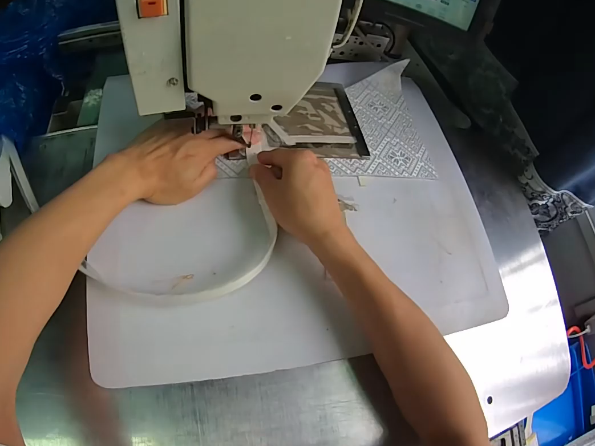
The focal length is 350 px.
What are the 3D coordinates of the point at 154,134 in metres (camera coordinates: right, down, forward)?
(-0.152, -0.100, 0.352)

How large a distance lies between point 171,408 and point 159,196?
8.49 inches

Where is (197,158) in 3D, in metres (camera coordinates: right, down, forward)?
(-0.104, -0.070, 0.359)

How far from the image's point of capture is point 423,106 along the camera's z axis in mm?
550

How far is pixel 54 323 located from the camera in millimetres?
298

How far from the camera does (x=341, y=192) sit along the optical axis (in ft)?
1.40

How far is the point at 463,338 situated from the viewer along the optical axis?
0.42 m

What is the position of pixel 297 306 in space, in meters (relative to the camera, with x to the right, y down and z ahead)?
(0.001, 0.085, 0.351)

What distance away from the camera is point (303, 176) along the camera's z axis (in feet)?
1.08

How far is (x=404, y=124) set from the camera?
51.6 centimetres

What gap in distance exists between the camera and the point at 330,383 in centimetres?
32.4

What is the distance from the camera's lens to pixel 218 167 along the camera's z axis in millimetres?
401

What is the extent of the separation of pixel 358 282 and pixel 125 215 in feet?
0.81

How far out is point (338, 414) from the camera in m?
0.31

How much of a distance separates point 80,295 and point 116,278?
0.04 metres

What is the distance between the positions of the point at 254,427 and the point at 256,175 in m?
0.26

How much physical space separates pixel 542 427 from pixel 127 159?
2.486ft
